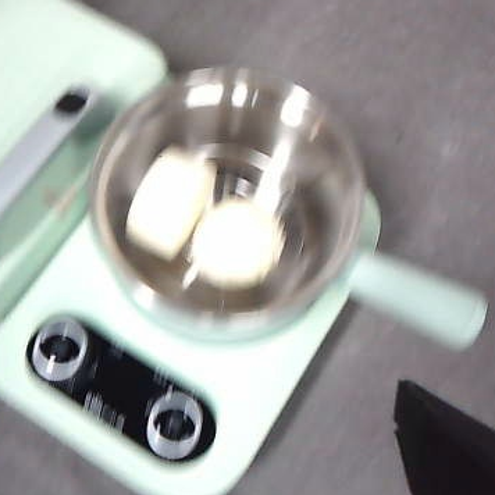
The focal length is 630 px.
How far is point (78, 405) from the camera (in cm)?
39.5
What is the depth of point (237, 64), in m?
0.541
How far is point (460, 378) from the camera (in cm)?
45.7
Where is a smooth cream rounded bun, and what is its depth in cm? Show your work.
Pixel: (239, 235)
Edge pixels: (213, 284), (259, 206)
Apparent span = √((259 − 213)² + (284 − 206)²) = 91 px
True span ≈ 5.4 cm
Distance = focal length × true span / apparent span = 630 × 5.4 / 91 = 37.4 cm
